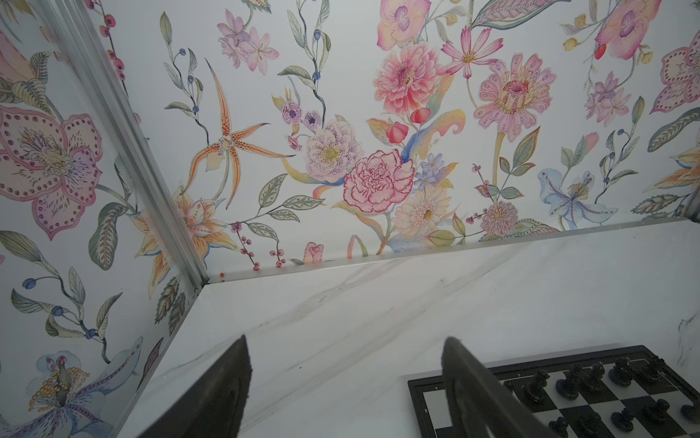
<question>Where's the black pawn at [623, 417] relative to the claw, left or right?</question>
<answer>Right.</answer>
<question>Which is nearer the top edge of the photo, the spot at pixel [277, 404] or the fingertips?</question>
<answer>The fingertips.</answer>
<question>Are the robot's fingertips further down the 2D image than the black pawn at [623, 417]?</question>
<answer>No.</answer>
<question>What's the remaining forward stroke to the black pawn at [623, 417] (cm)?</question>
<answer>7.8 cm.</answer>
